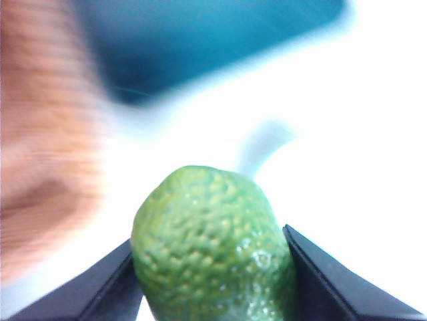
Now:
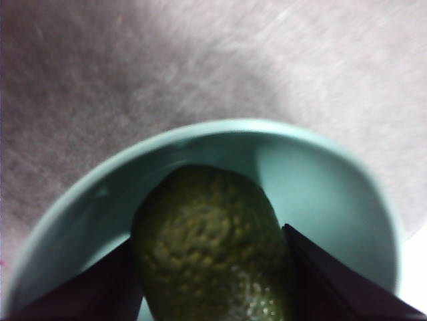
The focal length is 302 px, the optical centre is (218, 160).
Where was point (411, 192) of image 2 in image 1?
[369, 213]
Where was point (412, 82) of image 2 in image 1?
[374, 162]
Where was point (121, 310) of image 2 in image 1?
on the gripper
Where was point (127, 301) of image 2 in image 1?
on the gripper
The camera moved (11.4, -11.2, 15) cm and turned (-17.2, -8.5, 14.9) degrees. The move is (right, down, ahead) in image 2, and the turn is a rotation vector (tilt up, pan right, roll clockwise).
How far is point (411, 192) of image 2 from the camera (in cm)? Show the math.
Match in image 1: (369, 213)
Lens distortion: small
Without the rotation = (369, 213) rotated by (17.2, 8.5, -14.9) degrees = (430, 72)
Disparity in y = 72 - 192 = -120 px
Pixels from centre = 72 - 160 = -88 px
Depth = (focal length * move down - pixels from centre * move ahead) / disparity = (302 * (-11.2) - (-88) * 15) / (-120) = (-3382.4 - (-1320)) / (-120) = -2062.4 / (-120) = 17.2 cm
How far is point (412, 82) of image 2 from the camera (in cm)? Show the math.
Match in image 1: (374, 162)
Lens distortion: small
Without the rotation = (374, 162) rotated by (17.2, 8.5, -14.9) degrees = (431, 10)
Disparity in y = 10 - 82 = -72 px
Pixels from centre = 10 - 160 = -150 px
Depth = (focal length * move down - pixels from centre * move ahead) / disparity = (302 * (-11.2) - (-150) * 15) / (-72) = (-3382.4 - (-2250)) / (-72) = -1132.4 / (-72) = 15.7 cm
